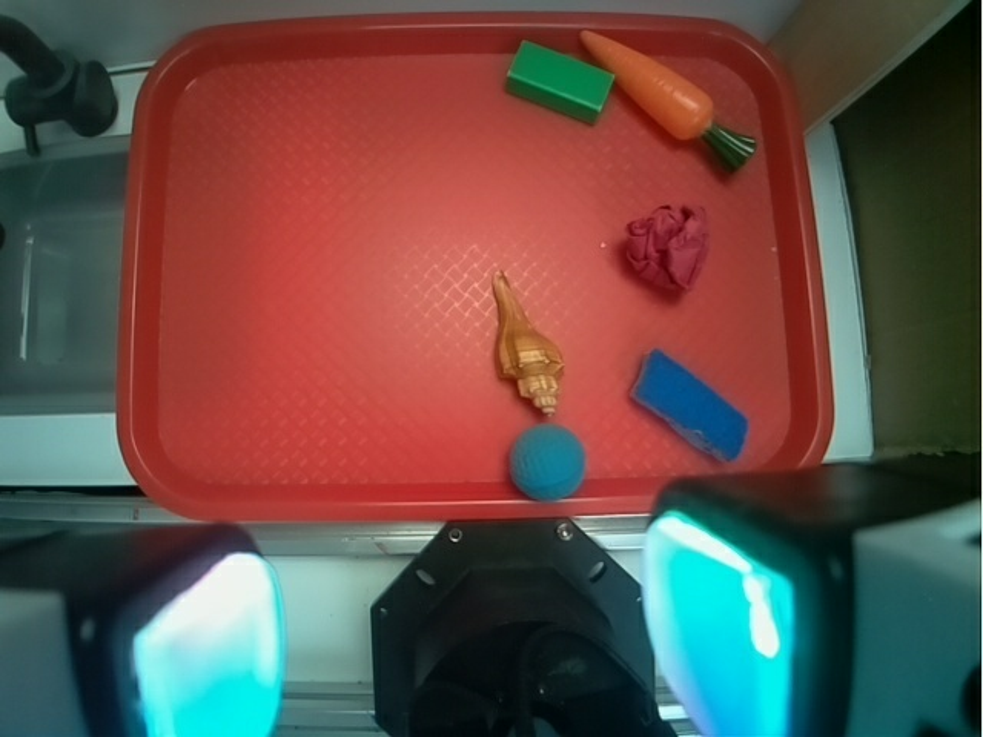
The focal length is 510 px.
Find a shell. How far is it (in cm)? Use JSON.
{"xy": [526, 349], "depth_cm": 27.4}
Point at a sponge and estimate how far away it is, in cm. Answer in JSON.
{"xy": [690, 404], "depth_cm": 28.4}
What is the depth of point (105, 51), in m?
0.304
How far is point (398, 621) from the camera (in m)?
0.266
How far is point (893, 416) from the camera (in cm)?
28.9
